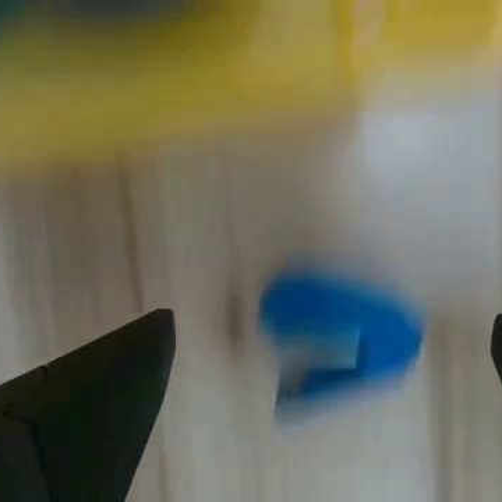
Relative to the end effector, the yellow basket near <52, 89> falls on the left.
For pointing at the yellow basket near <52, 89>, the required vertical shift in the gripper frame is up.
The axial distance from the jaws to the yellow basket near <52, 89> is 21 mm.
